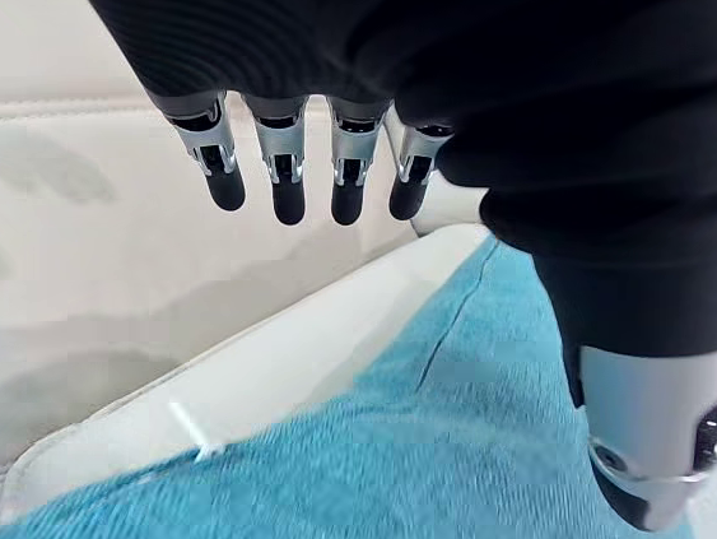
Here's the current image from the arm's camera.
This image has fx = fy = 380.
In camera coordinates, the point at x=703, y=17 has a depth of 3.5 cm.
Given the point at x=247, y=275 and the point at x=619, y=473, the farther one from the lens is the point at x=247, y=275.
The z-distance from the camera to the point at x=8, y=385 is 19.5 cm.
